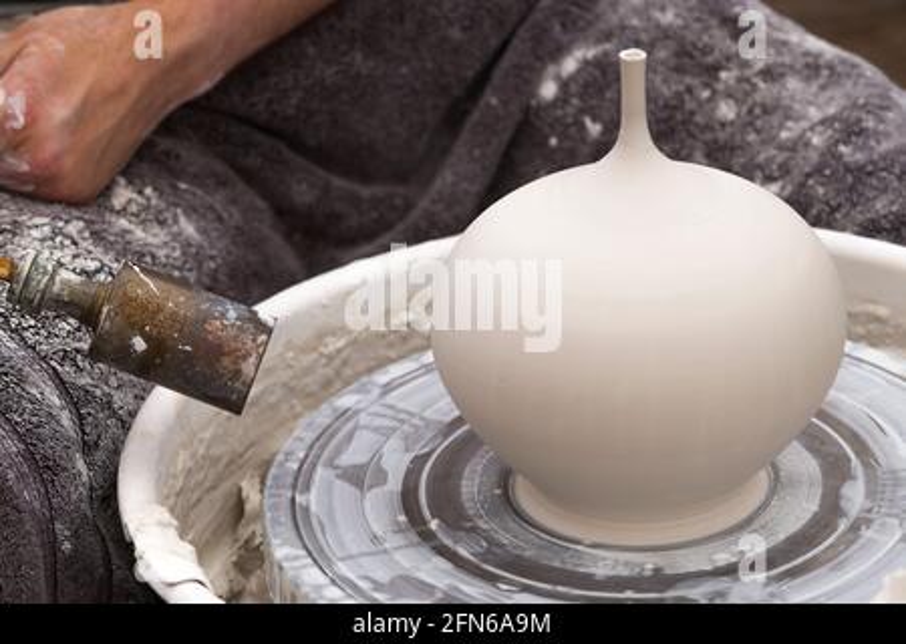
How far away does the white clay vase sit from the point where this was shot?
0.906 m

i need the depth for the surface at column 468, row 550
0.967 m

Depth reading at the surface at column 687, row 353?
0.906 m

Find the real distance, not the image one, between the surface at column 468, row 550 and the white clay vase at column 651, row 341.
0.135 m

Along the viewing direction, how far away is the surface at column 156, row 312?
0.973 m

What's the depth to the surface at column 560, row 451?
0.933 m

